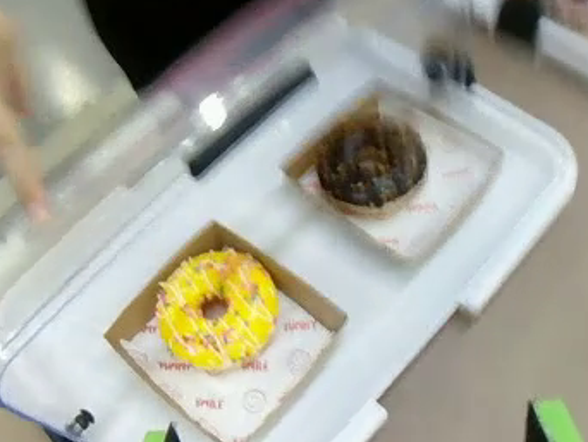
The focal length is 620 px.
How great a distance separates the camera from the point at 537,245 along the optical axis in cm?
48.6

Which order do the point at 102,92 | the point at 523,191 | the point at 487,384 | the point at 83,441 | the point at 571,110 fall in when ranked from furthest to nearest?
the point at 102,92, the point at 571,110, the point at 523,191, the point at 487,384, the point at 83,441

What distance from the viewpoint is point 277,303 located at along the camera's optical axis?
46.6 centimetres

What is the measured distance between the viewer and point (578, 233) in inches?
19.13

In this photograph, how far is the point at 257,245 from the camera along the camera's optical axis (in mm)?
519

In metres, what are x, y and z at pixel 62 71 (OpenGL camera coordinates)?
(-0.822, 0.529, -2.062)

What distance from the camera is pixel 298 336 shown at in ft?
1.556

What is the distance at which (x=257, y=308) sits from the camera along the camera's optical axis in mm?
452

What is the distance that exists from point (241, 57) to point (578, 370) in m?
0.334

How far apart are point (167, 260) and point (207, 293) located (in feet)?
0.227

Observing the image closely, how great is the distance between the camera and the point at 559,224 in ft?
1.617

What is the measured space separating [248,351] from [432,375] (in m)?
0.138

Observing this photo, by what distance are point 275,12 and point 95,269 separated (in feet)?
0.677

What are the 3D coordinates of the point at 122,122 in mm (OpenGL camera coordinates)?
(-108, 62, -378)

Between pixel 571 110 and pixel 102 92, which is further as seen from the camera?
pixel 102 92

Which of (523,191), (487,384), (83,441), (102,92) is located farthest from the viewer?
(102,92)

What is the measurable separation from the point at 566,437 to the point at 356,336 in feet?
1.151

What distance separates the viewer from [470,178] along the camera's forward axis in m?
0.515

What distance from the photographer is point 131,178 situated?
346 millimetres

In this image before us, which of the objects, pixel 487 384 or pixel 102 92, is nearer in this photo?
pixel 487 384

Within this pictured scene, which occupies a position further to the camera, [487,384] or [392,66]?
[392,66]

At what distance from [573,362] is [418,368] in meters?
0.121

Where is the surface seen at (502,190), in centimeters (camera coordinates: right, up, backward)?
(17.7, 2.7, -50.7)
